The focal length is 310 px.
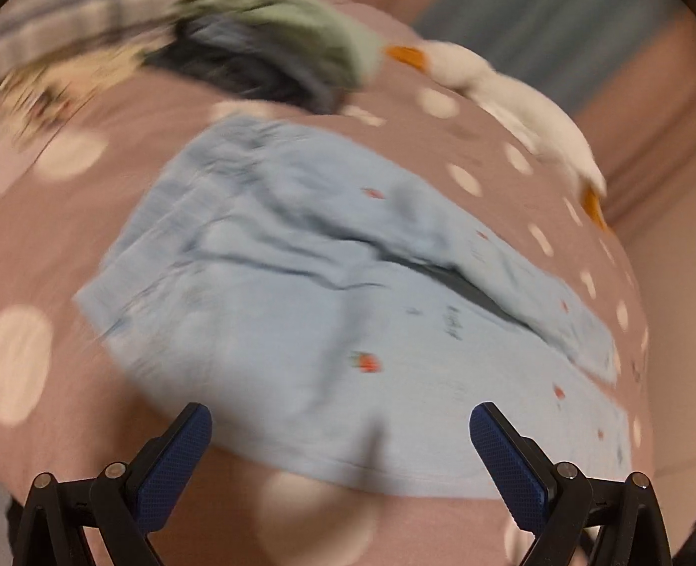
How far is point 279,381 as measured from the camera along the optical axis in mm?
168

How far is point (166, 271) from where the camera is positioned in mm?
175

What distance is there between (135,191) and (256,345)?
0.565 feet

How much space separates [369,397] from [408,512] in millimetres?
83

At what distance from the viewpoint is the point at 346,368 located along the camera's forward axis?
0.197m

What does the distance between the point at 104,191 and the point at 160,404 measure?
0.186 metres

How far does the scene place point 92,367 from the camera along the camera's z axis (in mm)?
119

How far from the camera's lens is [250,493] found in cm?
12.3

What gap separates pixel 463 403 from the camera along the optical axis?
22.9cm

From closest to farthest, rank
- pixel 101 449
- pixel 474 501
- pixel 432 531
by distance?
pixel 101 449, pixel 432 531, pixel 474 501

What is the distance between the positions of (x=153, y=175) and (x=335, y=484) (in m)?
0.281

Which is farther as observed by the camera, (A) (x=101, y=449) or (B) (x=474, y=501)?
(B) (x=474, y=501)

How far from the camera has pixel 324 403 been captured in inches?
6.82

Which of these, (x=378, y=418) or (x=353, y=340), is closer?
(x=378, y=418)

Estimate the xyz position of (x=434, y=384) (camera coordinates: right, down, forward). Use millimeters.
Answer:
(68, 78, 226)

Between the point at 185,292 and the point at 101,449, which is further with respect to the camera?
the point at 185,292

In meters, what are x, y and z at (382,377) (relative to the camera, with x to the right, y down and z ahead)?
(0.024, 0.065, 0.206)

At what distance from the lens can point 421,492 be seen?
0.163 m

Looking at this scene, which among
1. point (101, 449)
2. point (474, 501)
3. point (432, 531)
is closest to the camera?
point (101, 449)

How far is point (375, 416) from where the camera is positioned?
184 millimetres

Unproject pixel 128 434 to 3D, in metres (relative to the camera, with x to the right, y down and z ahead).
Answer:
(-0.109, 0.072, 0.111)

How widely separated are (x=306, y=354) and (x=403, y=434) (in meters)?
0.084

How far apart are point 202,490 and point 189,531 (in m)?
0.024
